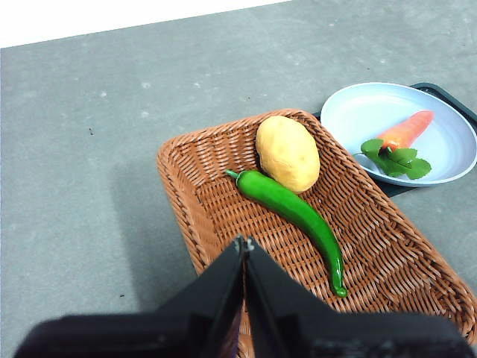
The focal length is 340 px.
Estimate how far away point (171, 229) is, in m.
0.38
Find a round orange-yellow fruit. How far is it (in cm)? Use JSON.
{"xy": [287, 153], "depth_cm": 36.0}
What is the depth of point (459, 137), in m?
0.46
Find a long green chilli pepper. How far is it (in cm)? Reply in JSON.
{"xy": [294, 212], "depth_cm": 35.1}
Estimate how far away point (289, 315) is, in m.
0.06
